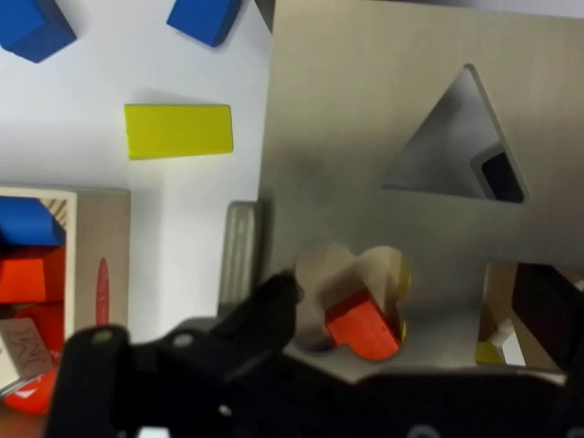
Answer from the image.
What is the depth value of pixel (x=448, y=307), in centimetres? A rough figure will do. 14
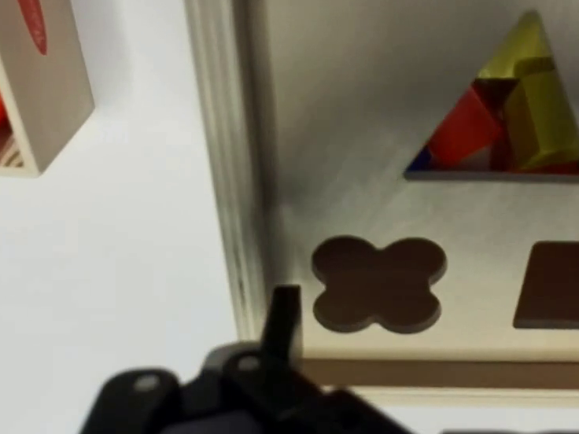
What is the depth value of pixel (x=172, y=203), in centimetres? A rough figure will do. 30
